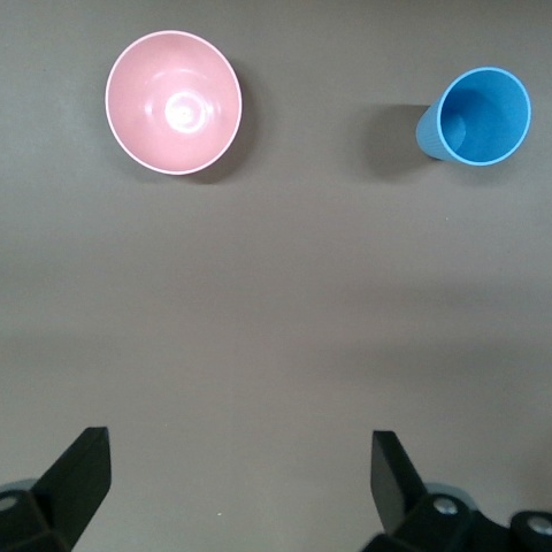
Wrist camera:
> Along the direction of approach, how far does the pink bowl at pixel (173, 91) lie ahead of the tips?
33.8 cm
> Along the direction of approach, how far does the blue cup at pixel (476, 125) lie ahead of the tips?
32.4 cm
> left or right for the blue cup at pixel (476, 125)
right
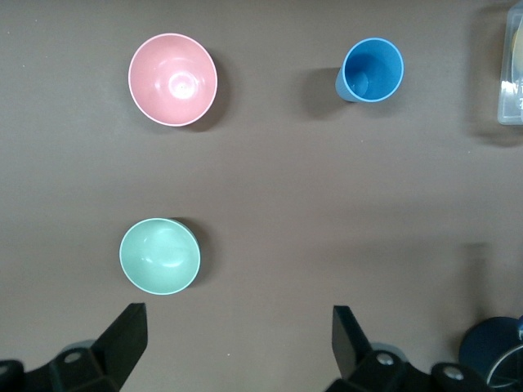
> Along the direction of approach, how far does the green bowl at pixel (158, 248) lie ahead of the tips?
40.1 cm
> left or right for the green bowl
left
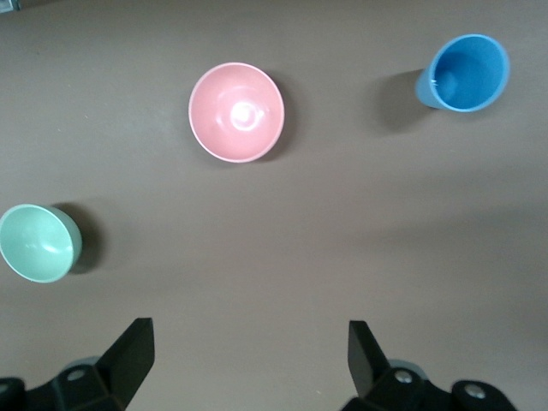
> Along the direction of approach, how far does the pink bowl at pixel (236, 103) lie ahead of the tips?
35.8 cm
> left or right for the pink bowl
left
